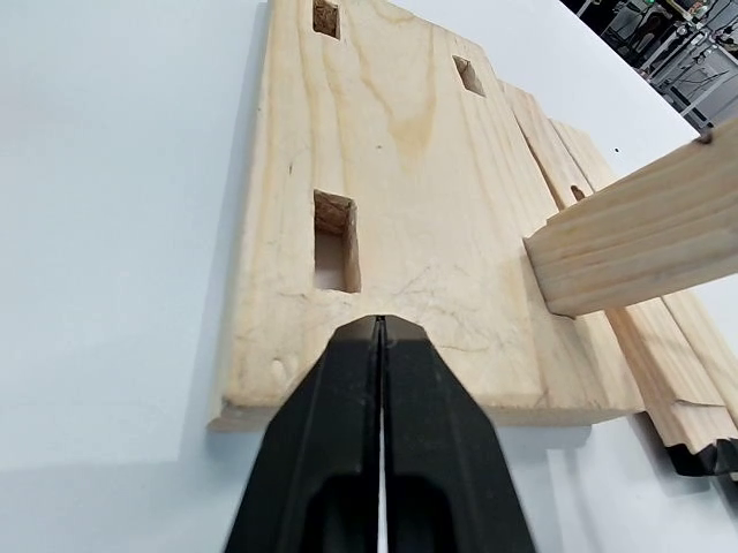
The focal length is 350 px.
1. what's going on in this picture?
a black gripper is pointed at a pale wooden board with slots in it, lying on a white table with more wooden pieces to the right.
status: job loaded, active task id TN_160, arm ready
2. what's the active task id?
TN_160
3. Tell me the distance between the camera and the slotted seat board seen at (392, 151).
Around 14.1 cm.
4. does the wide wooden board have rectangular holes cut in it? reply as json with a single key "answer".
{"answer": "yes"}
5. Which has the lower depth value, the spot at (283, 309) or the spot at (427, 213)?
The spot at (283, 309).
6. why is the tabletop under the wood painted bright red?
it isn't red, the tabletop is white.
